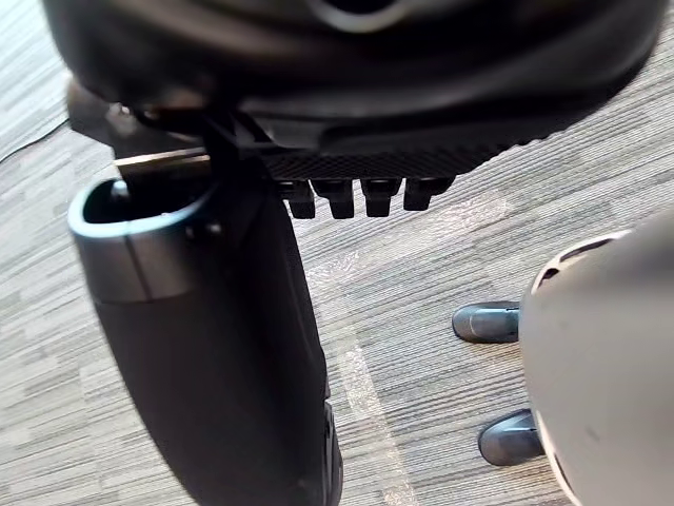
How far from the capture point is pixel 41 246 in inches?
34.45

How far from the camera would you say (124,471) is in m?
0.704

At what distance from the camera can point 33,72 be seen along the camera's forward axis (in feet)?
3.288

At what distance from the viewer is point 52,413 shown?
0.790m

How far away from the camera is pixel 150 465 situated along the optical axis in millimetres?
687

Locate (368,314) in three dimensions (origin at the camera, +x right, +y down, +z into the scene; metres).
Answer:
(0.045, 0.106, 0.587)

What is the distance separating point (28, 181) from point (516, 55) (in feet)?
4.344

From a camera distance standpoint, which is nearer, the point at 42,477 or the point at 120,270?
the point at 120,270

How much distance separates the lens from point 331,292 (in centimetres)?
61.2

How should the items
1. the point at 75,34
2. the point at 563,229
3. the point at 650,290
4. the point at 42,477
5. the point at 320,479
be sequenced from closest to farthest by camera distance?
the point at 75,34 < the point at 320,479 < the point at 650,290 < the point at 563,229 < the point at 42,477

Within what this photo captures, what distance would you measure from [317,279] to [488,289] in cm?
30.8

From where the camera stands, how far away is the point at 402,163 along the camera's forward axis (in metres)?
0.061

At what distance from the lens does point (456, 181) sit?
1.880ft

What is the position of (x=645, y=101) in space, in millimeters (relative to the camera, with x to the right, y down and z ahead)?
(495, -256, 510)

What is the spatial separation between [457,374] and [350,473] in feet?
0.852

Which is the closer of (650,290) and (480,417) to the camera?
(650,290)

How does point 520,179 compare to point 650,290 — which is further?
point 520,179

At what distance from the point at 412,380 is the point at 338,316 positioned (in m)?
0.171

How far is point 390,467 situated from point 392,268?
34.3 centimetres

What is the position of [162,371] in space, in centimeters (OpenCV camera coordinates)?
(-2.8, 1.7, 4.9)

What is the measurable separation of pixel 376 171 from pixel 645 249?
0.173 m

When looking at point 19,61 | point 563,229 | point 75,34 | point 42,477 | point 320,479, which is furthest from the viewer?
point 19,61

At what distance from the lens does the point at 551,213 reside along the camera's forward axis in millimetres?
524
